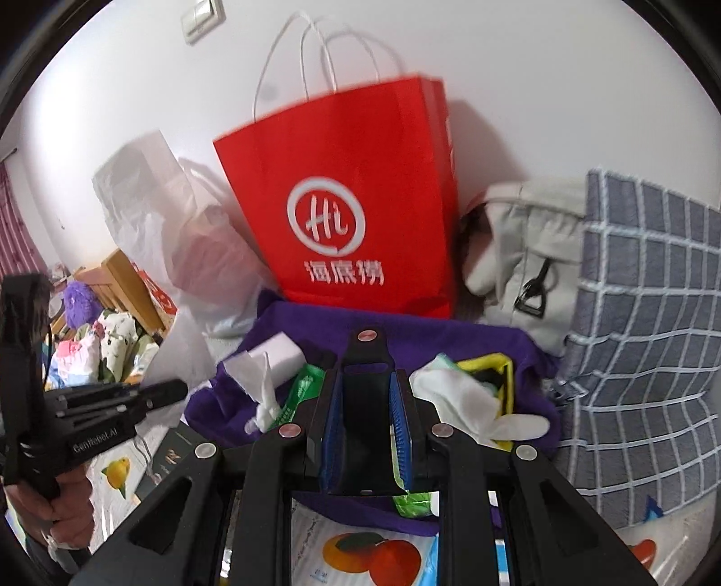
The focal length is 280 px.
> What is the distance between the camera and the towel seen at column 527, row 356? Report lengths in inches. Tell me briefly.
Roughly 8.8 inches.
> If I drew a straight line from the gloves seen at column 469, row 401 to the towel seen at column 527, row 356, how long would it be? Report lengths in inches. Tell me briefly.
They're about 4.0 inches apart.
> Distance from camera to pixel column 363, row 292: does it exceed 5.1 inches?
Yes
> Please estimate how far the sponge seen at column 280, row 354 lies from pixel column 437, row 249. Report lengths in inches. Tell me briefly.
approx 8.1 inches
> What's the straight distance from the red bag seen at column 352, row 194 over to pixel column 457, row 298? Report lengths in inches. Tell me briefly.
My estimate is 6.9 inches.
